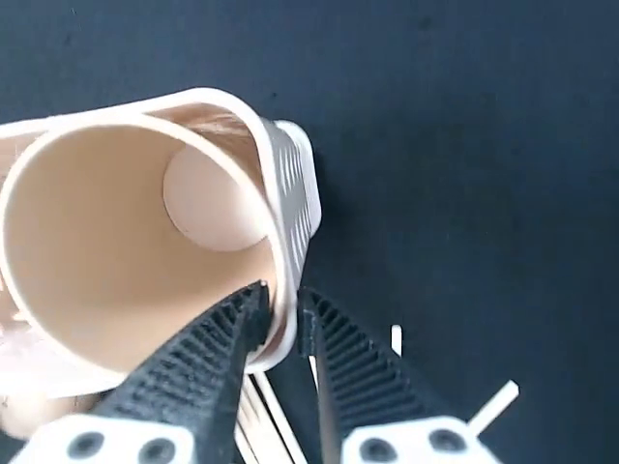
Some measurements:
the spot at <520, 354> depth value	252 millimeters
d(the spot at <550, 391>, the spot at <411, 100>)	184 millimeters
nearest to cam (the spot at <370, 217>|the spot at <413, 449>)	the spot at <413, 449>
the spot at <550, 391> depth from viewpoint	249 millimeters
camera depth of the spot at <411, 100>	258 millimeters
distance the spot at <368, 311> to the spot at <370, 217>	57 millimeters
distance camera to the spot at <368, 311>	262 millimeters
camera range to the spot at <342, 102>	262 millimeters
